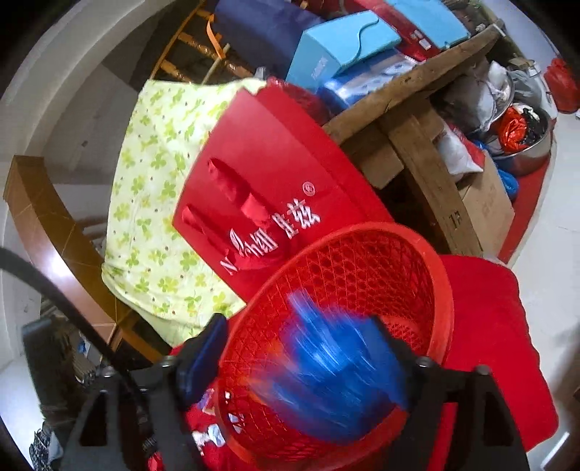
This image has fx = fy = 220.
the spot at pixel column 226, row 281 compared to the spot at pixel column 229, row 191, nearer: The spot at pixel column 229, row 191
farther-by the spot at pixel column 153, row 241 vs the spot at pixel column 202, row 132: 44.5 cm
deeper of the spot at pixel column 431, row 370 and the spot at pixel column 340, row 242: The spot at pixel column 340, row 242
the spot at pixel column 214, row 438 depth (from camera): 28.0 cm
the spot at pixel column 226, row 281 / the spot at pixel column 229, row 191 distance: 25.0 cm
